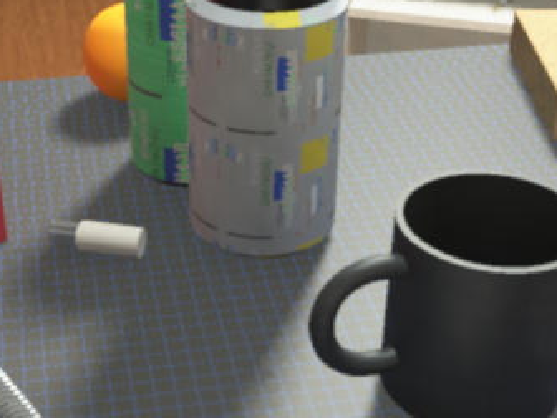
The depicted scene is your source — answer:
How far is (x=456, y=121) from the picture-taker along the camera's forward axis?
0.674m

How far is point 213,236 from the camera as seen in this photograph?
1.764 feet

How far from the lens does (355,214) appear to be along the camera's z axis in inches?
22.80

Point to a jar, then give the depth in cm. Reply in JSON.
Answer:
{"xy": [264, 90], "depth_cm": 48.8}

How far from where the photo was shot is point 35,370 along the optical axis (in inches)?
18.23

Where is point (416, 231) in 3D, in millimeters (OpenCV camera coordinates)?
(57, 9, 460)

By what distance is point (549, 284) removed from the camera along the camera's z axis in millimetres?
403

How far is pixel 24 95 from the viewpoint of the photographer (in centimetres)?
69.3

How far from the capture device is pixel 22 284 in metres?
0.517

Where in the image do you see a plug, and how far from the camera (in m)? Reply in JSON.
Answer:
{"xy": [98, 238], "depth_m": 0.533}

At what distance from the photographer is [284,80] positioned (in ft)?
1.597

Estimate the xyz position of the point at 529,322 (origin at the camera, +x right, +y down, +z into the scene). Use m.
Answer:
(0.092, 0.042, 0.410)
